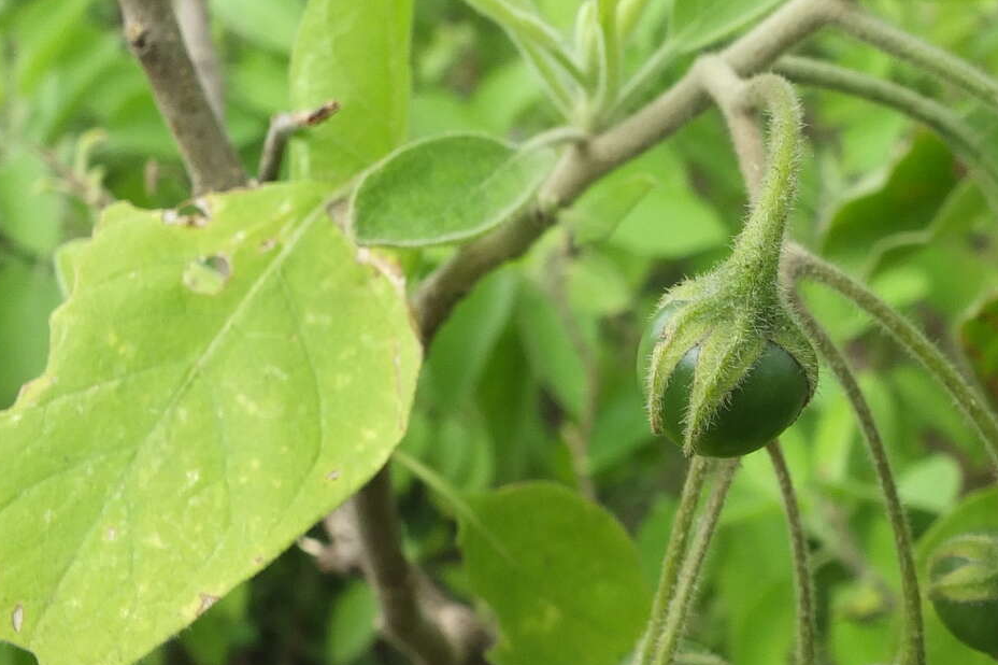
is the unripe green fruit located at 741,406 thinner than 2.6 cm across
Yes.
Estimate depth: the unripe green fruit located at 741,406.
5.5 in.
